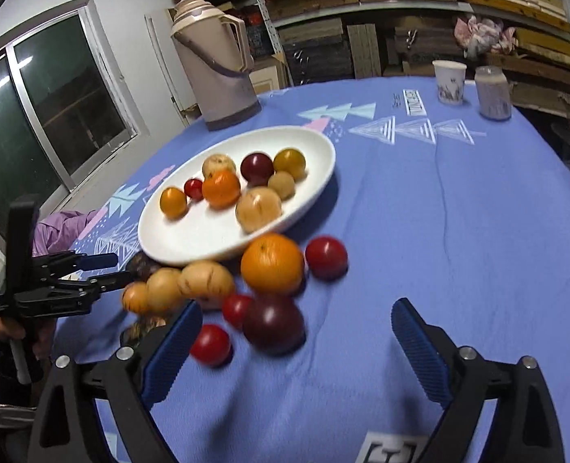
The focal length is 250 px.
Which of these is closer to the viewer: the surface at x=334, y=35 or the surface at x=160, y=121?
surface at x=334, y=35
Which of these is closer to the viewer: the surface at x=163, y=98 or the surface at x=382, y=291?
surface at x=382, y=291
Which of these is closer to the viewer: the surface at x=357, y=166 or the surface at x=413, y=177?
surface at x=413, y=177
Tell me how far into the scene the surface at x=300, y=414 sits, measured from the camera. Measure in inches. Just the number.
4.7
